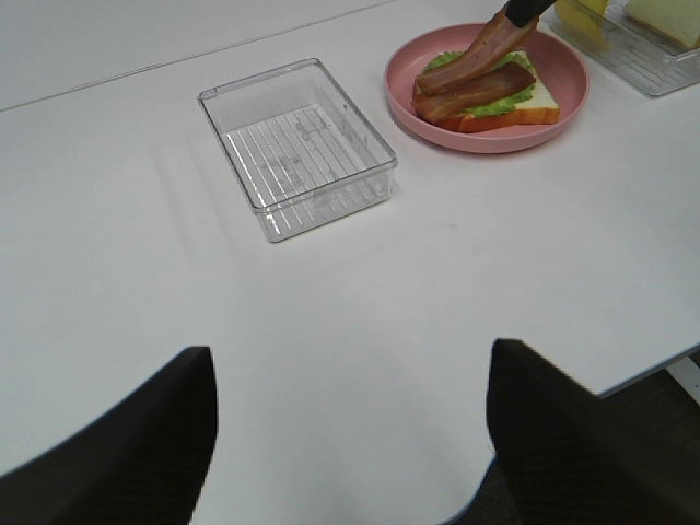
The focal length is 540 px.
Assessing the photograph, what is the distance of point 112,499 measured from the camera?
0.071m

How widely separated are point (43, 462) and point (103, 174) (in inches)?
20.75

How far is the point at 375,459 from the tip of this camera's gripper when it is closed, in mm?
254

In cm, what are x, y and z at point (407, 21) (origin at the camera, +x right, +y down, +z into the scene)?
(7.8, -28.5, 71.1)

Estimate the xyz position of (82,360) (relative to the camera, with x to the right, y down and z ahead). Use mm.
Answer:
(-200, 92, 411)

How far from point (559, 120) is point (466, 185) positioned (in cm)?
12.6

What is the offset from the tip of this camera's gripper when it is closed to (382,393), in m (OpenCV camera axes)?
(0.024, 0.076, 0.257)

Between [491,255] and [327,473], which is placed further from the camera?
[491,255]

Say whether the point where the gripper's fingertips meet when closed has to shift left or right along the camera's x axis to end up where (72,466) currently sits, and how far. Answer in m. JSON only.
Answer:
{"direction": "left", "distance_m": 0.037}

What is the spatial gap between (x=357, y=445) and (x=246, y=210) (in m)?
0.242

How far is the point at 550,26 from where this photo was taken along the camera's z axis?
680 millimetres

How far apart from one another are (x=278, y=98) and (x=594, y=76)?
35.2 cm

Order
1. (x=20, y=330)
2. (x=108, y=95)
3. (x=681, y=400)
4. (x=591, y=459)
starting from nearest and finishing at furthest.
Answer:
(x=591, y=459)
(x=20, y=330)
(x=108, y=95)
(x=681, y=400)

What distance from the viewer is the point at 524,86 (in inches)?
21.49

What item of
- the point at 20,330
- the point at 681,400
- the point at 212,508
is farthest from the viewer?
the point at 681,400

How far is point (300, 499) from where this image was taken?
336 mm

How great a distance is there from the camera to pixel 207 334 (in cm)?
41.9

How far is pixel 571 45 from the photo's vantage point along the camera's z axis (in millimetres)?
651

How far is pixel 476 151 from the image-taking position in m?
0.524

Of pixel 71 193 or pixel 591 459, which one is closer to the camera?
pixel 591 459

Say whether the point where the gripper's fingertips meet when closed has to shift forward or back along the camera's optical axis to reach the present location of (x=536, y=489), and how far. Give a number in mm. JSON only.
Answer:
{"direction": "back", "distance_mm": 24}

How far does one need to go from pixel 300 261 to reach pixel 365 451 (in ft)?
0.553

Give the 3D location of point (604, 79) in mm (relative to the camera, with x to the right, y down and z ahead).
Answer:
(284, -176, 603)

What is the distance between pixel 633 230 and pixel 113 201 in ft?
1.551

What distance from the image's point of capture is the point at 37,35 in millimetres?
746

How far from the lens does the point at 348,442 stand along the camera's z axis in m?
0.357

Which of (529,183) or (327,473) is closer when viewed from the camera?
(327,473)
